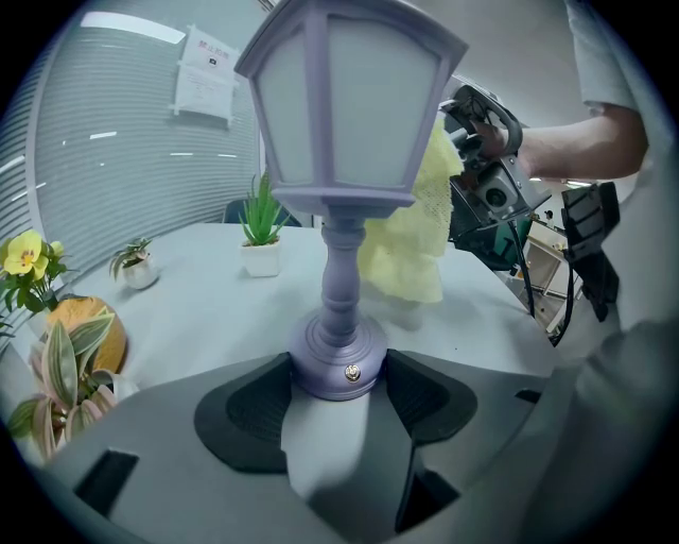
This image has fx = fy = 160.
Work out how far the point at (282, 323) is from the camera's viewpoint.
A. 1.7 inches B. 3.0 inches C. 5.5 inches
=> C.
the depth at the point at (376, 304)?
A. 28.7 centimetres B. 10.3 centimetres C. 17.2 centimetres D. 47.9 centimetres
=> C.
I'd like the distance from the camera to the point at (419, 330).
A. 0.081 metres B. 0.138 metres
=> B.
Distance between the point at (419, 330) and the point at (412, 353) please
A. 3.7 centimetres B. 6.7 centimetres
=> B.
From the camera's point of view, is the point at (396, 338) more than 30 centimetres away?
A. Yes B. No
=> B.
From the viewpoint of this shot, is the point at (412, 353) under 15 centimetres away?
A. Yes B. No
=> A.
